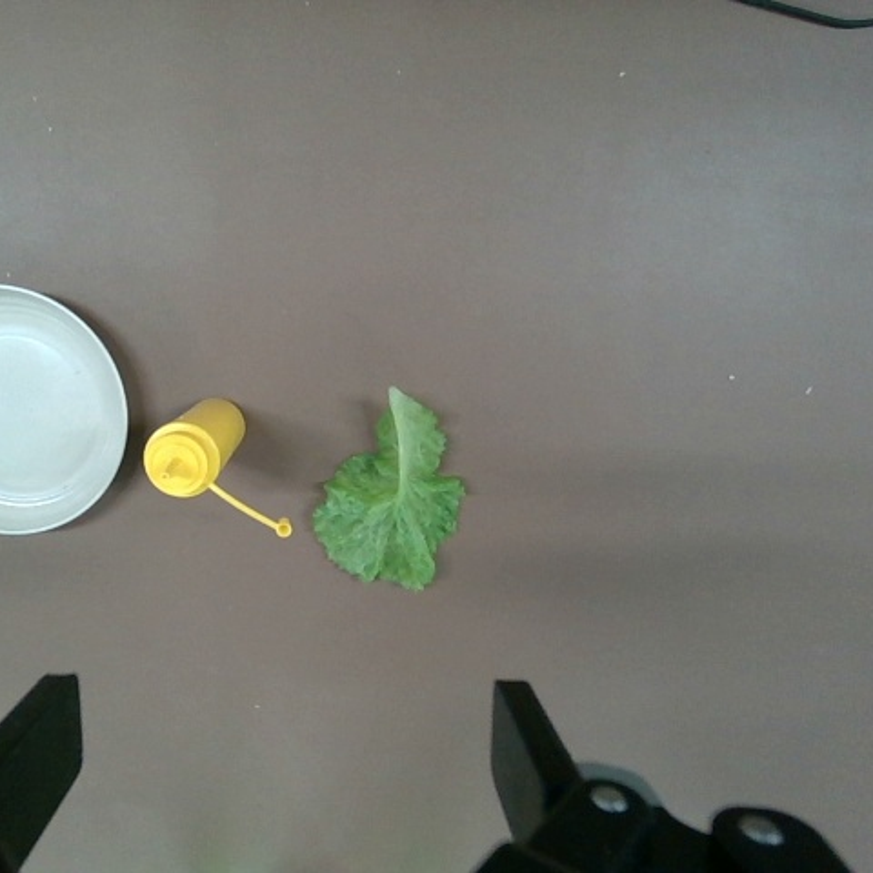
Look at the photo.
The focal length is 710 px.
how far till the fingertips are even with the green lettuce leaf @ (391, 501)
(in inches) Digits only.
15.7
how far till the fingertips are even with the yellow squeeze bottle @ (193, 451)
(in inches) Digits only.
10.5
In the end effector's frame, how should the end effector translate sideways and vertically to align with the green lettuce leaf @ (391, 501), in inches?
right 2.2 and down 1.4
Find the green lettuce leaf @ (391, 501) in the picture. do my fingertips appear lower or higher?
lower
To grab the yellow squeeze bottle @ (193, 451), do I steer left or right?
left
